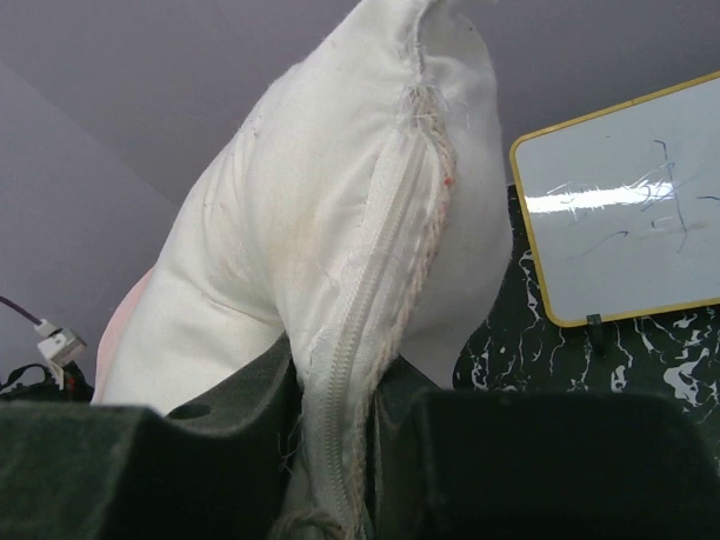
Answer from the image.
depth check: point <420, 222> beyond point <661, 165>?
no
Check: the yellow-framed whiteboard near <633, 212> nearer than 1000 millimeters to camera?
yes
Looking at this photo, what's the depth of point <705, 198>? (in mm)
about 429 millimeters
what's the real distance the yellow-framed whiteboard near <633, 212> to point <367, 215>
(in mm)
about 442 millimeters
